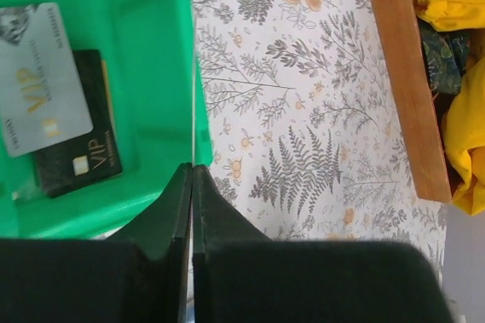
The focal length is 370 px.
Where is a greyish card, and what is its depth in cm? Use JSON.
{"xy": [42, 109], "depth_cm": 22.5}
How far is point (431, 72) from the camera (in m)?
0.48
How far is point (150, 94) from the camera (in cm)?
24.8
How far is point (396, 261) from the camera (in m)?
0.03
